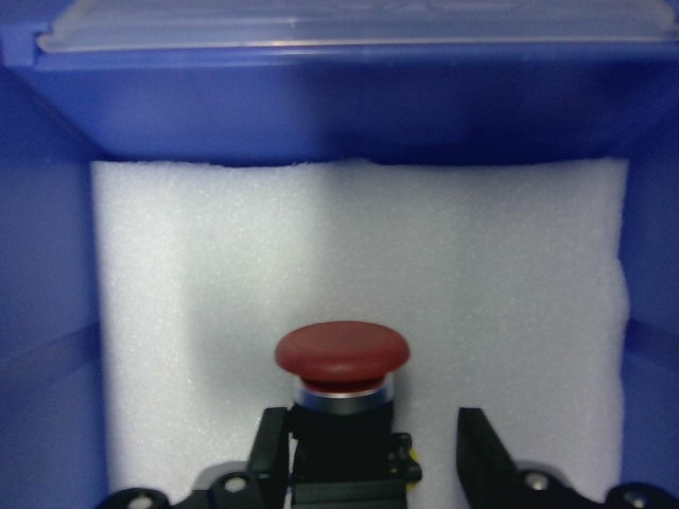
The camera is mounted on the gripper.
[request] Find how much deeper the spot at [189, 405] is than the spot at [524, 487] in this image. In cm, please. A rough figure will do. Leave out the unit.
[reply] 9
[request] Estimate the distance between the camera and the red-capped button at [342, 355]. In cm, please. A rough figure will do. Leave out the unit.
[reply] 15
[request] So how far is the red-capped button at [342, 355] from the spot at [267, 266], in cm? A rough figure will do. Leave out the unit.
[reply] 5
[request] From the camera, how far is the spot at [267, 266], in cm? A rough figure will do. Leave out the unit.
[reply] 19
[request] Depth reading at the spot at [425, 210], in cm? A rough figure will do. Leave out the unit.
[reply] 19
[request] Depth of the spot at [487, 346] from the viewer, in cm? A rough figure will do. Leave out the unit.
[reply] 19
